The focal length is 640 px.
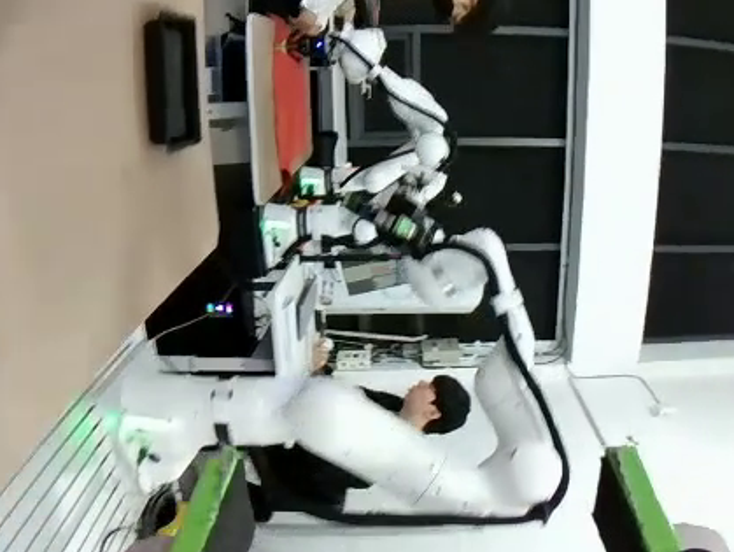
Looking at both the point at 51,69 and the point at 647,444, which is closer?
the point at 51,69

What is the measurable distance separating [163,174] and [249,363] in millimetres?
1442

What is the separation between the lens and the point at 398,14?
4405 mm

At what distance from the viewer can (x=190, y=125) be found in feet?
2.879

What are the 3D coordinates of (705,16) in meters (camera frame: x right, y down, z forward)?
(2.576, -2.042, 4.148)

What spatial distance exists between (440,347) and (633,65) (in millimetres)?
2654

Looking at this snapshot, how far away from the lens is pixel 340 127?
4299mm

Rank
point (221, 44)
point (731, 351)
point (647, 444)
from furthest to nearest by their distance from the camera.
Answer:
point (731, 351)
point (647, 444)
point (221, 44)

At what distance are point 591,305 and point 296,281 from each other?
322.8 centimetres

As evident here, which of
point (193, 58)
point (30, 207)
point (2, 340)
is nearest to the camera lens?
point (2, 340)

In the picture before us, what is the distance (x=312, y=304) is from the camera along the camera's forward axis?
265.9 centimetres

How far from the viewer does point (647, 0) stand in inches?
157.16

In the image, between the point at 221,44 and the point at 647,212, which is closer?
the point at 221,44

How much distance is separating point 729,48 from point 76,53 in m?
5.059

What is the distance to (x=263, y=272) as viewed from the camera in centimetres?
204.1

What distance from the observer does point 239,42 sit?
2103mm

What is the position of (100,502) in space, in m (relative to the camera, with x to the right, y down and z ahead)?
(-0.408, 0.336, 0.862)

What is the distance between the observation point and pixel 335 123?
13.128 feet

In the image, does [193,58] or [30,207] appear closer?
[30,207]

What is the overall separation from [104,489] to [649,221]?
460.0cm

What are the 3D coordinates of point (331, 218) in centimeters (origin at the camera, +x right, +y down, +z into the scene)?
(-11.7, -19.0, 208.3)

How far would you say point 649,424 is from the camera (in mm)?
4299

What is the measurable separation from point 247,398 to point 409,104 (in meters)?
1.239
